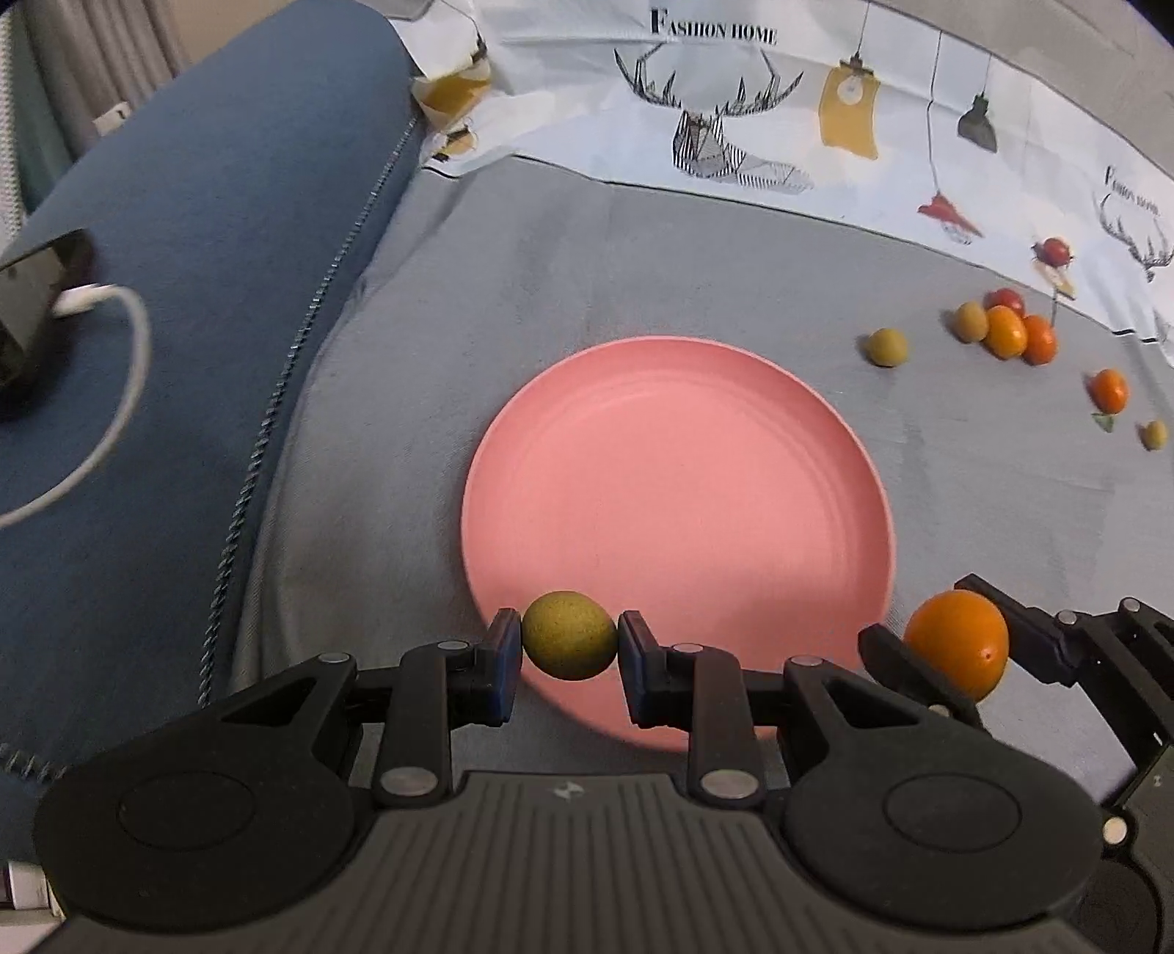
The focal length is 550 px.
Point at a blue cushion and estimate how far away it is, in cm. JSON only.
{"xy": [184, 331], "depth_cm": 17.1}
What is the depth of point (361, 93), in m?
0.285
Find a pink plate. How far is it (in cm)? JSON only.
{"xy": [679, 470], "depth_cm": 26.0}
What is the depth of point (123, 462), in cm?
14.1
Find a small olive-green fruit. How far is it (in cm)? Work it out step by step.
Position in the image: (571, 635)
Opposite edges: (568, 590), (571, 681)
Size in the image = √((571 − 568)² + (681 − 590)²) = 91 px
Real size ≈ 2.3 cm
Distance from the camera = focal length × real size ÷ size in the image = 550 × 2.3 ÷ 91 = 13.9 cm
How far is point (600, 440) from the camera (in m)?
0.264
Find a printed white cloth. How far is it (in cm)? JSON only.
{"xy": [771, 96], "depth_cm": 39.9}
